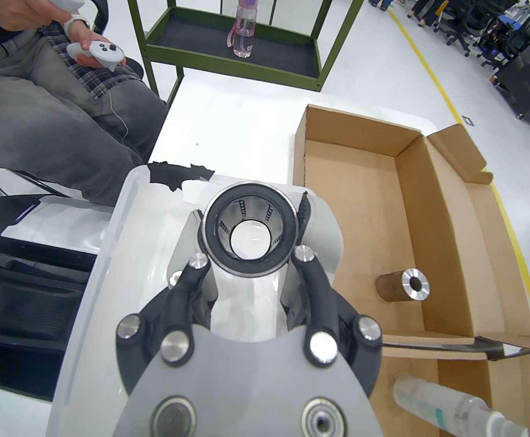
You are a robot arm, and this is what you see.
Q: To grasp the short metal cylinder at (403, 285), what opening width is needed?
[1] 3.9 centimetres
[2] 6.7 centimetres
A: [1] 3.9 centimetres
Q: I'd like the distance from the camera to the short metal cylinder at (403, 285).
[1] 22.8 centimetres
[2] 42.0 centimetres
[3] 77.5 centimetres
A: [1] 22.8 centimetres
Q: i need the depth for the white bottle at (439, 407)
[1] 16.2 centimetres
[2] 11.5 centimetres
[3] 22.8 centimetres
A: [1] 16.2 centimetres
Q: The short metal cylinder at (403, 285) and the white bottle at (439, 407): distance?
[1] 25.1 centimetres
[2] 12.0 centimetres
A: [2] 12.0 centimetres
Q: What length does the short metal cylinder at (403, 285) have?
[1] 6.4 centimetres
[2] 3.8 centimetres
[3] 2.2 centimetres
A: [1] 6.4 centimetres
